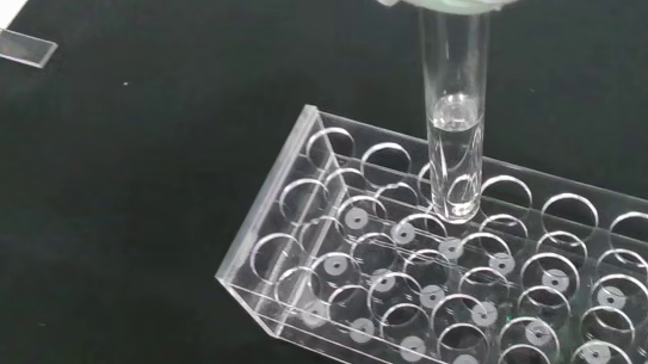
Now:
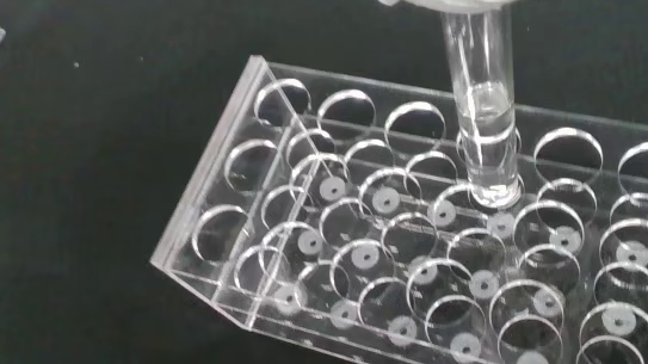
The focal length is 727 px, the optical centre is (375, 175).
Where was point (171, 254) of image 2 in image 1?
[232, 271]
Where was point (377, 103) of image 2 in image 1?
[412, 154]
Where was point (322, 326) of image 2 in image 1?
[342, 339]
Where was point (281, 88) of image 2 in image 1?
[326, 134]
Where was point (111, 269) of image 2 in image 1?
[154, 273]
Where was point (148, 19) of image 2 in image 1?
[195, 48]
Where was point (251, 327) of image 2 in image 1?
[278, 335]
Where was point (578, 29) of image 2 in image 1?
[578, 96]
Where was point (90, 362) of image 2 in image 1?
[132, 354]
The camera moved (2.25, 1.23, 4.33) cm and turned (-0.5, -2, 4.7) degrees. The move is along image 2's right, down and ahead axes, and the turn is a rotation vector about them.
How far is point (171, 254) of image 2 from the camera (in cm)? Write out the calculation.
In image 1: (232, 271)
Lens distortion: small
With the camera's turn undone = (232, 271) rotated by (0.5, 2, -4.7) degrees = (266, 274)
Disparity in x = 266 - 171 = 95 px
Pixels from centre = 266 - 375 = -109 px
Depth = (focal length · move right - pixels from centre · move ahead) / disparity = (727 · 2.25 - (-109) · 4.33) / 95 = (1635.75 - (-471.97)) / 95 = 2107.72 / 95 = 22.2 cm
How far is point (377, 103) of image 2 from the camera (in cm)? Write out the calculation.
In image 1: (412, 154)
Lens distortion: small
With the camera's turn undone = (412, 154) rotated by (0.5, 2, -4.7) degrees = (435, 144)
Disparity in x = 435 - 377 = 58 px
Pixels from centre = 435 - 375 = 60 px
Depth = (focal length · move right - pixels from centre · move ahead) / disparity = (727 · 2.25 - 60 · 4.33) / 58 = (1635.75 - 259.8) / 58 = 1375.95 / 58 = 23.7 cm
